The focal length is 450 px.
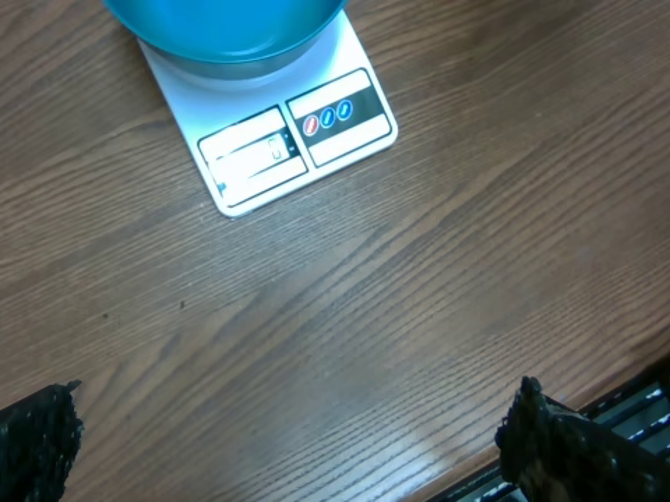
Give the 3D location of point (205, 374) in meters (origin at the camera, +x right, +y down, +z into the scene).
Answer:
(-0.098, 0.094, 0.337)

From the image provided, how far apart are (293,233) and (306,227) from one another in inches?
0.42

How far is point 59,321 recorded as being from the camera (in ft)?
1.06

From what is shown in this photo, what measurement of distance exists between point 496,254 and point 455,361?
9.2 centimetres

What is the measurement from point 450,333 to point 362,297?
7.6 cm

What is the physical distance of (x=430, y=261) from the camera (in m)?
0.37

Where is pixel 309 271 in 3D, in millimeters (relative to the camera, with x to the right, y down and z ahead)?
(-21, 16, 353)

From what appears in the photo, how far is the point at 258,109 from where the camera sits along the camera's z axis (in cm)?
33.5

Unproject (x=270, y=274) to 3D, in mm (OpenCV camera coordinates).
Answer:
(-51, 18, 349)

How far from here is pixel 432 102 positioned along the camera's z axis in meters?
0.38

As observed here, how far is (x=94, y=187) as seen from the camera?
1.095 ft

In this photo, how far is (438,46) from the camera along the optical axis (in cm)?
38.1

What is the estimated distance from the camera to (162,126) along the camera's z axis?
0.34 m

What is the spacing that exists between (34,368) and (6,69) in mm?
232

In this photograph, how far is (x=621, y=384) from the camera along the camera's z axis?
1.252 ft

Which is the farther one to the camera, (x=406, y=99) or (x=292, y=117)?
(x=406, y=99)

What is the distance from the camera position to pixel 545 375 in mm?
374

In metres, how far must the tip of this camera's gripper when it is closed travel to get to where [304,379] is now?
0.26

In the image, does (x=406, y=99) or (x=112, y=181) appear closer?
(x=112, y=181)

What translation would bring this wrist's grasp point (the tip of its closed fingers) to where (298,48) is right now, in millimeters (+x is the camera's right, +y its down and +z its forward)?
(-13, -152, 167)

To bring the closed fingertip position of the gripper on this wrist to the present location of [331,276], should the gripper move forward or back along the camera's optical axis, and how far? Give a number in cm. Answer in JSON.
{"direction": "forward", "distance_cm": 26.1}

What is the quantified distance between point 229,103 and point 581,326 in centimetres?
32.9

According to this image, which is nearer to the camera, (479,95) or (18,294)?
(18,294)

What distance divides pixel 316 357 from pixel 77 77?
11.29 inches

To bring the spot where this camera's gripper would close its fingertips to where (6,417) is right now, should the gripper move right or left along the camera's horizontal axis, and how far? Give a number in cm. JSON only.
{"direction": "left", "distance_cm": 4.7}
